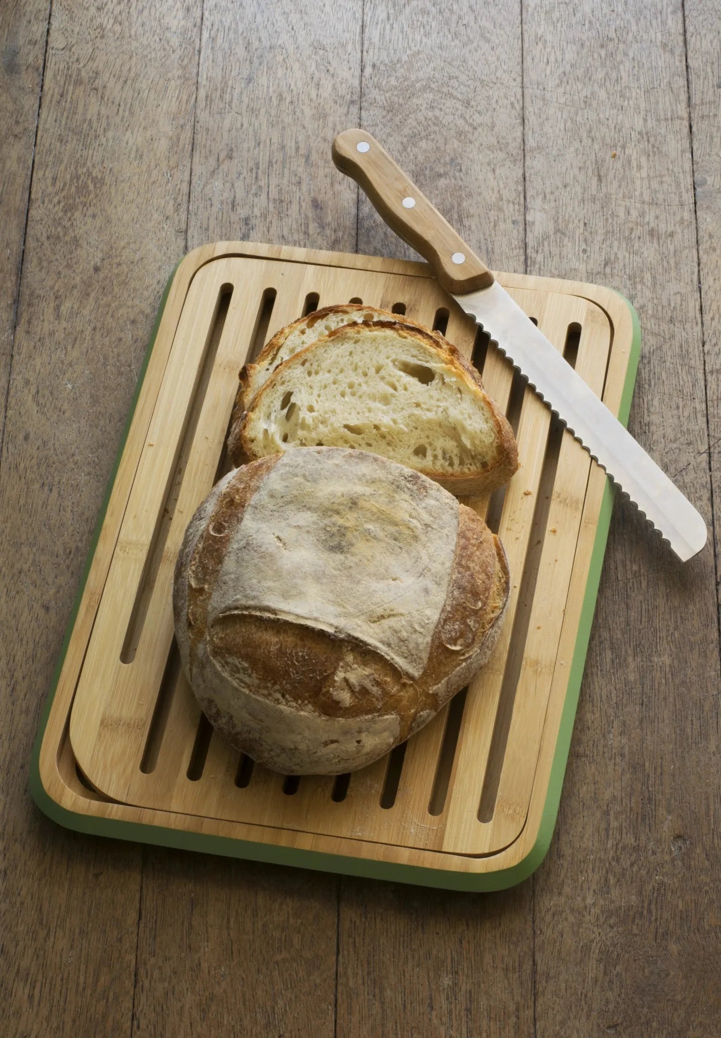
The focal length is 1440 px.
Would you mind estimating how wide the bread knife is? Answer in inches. about 1.0 inches
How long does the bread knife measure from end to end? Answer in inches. about 12.8 inches
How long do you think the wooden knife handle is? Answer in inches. about 5.0 inches
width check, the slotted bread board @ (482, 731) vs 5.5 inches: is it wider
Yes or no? yes
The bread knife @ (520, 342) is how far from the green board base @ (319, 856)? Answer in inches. about 12.6 inches
